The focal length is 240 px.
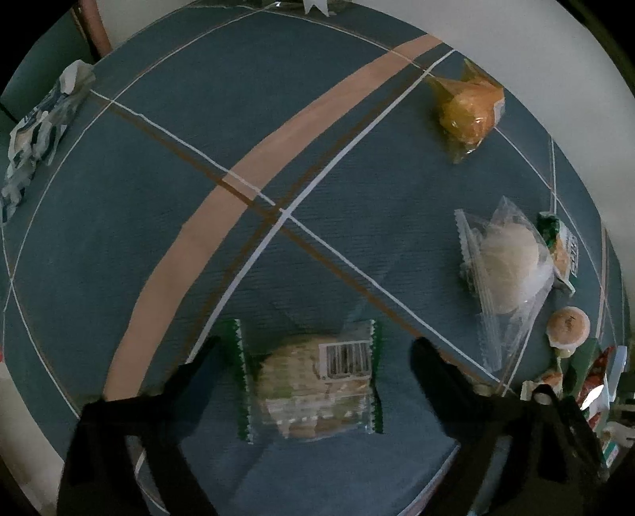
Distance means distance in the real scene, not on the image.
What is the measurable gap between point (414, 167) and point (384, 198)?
0.037m

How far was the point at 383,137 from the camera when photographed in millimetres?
145

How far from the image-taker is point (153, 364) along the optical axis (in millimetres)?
108

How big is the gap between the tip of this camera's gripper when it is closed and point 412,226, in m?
0.086

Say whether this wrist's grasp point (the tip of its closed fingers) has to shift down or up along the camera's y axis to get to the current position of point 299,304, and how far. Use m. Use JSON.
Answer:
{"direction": "up", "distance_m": 0.019}

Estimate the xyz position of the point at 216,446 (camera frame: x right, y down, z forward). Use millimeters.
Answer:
(-57, 100, 105)

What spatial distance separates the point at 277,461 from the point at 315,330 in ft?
0.273

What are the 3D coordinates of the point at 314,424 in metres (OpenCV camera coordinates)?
(-0.001, 0.070, 0.096)

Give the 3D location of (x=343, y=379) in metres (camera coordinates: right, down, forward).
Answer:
(0.012, 0.046, 0.099)

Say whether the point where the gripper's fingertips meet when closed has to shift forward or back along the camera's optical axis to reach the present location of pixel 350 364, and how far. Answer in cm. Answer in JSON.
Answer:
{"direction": "back", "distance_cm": 3.0}

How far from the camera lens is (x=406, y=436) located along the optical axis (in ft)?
0.386

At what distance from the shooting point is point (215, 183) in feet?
0.417

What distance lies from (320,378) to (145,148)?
184mm

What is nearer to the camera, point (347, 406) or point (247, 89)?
point (347, 406)

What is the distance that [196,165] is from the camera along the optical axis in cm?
12.8

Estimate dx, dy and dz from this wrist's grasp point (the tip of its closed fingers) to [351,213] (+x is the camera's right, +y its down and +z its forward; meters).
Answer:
(0.020, -0.068, 0.003)

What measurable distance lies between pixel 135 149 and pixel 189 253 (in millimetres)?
102

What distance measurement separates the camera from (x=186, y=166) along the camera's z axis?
0.416 ft

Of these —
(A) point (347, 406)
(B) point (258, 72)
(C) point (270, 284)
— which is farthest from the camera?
(B) point (258, 72)

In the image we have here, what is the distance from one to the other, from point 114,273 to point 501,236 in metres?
0.223

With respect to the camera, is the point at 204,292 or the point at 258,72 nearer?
the point at 204,292

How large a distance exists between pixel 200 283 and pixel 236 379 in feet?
0.176

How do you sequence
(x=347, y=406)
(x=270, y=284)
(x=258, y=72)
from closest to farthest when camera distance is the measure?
1. (x=347, y=406)
2. (x=270, y=284)
3. (x=258, y=72)

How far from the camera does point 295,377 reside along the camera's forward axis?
9.5 centimetres

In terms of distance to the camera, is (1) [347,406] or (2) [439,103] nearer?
(1) [347,406]

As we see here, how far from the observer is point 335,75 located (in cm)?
15.1

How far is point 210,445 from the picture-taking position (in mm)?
105
